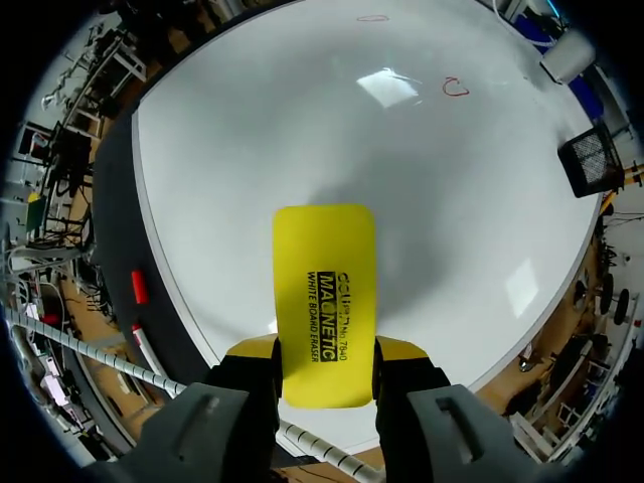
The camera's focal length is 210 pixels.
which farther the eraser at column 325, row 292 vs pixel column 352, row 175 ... pixel column 352, row 175
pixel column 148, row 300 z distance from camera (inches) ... 6.9
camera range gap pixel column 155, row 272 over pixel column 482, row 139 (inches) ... 1.2
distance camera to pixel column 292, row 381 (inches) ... 3.4
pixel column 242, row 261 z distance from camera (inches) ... 6.2
